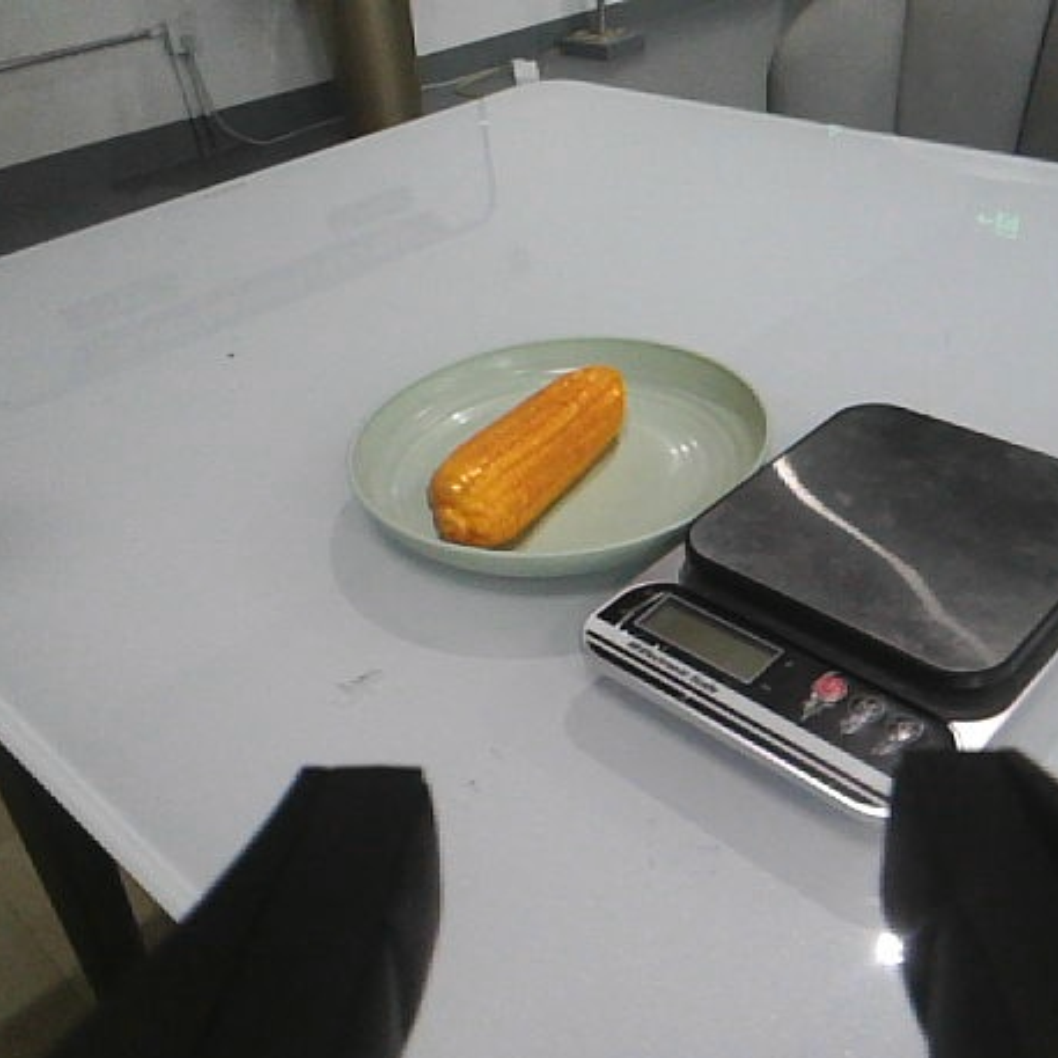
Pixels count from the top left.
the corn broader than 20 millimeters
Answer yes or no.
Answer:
yes
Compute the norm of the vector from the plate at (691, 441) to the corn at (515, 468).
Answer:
110 millimeters
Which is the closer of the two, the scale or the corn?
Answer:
the scale
